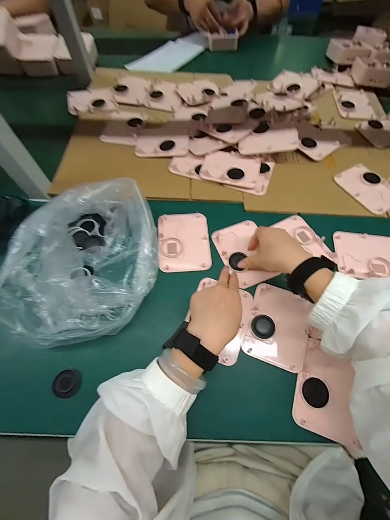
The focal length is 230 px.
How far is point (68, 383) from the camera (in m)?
0.335
